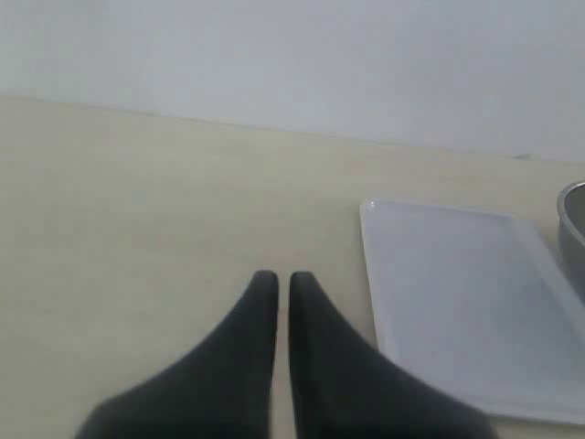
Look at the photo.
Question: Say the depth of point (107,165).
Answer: Approximately 21.4 inches.

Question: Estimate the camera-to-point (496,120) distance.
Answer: Approximately 25.6 inches.

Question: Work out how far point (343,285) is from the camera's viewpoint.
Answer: Approximately 15.9 inches.

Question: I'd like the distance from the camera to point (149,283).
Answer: Approximately 15.2 inches.

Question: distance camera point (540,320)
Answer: Approximately 15.3 inches.

